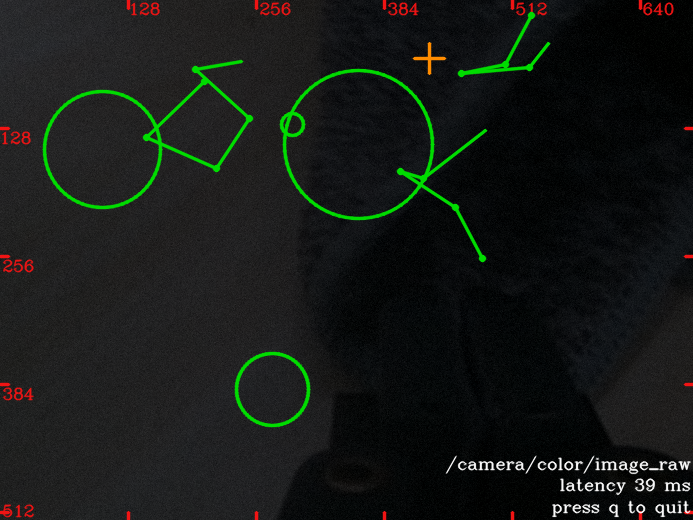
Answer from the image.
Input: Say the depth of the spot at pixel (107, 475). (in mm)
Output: roughly 108 millimetres
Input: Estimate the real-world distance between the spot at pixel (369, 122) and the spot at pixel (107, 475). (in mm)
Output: roughly 64 millimetres
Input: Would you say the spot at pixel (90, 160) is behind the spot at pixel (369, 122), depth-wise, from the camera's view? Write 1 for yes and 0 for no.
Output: 1
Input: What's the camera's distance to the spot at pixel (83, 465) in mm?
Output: roughly 109 millimetres
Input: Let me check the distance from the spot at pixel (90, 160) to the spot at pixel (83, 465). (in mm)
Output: roughly 56 millimetres
